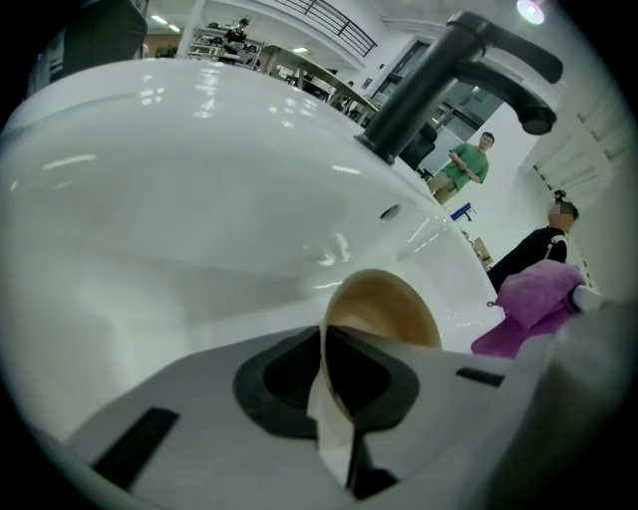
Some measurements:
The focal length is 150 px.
**How far back from the lens is point [431, 149]?**
1.47 m

**Please tell me the depth of point [439, 175] as seen from the camera.**
1.49 m

**Straight-line distance, point [431, 149] to point [439, 175]?**
0.38 m

